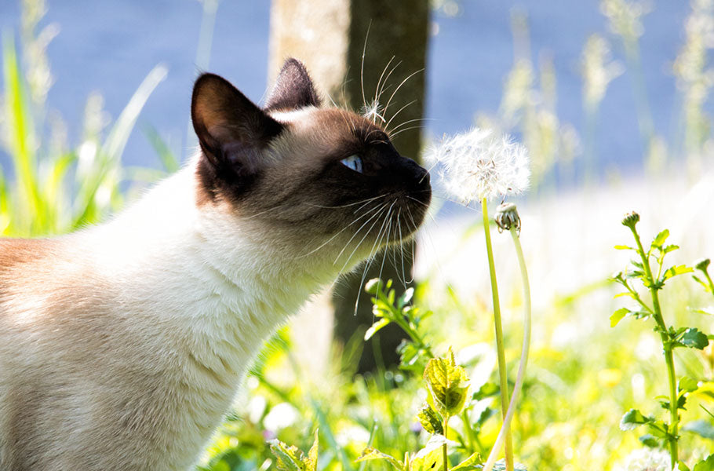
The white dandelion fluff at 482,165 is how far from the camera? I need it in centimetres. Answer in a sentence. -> From the viewpoint of this photo, the white dandelion fluff at 482,165 is 46.3 cm away.
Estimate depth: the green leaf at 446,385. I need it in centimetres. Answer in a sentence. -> The green leaf at 446,385 lies at roughly 46.1 cm from the camera.
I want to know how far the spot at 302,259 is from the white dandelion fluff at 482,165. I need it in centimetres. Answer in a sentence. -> The estimated distance from the white dandelion fluff at 482,165 to the spot at 302,259 is 14.0 cm.
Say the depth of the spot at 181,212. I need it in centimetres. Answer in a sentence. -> The spot at 181,212 appears at a camera distance of 57.4 cm.
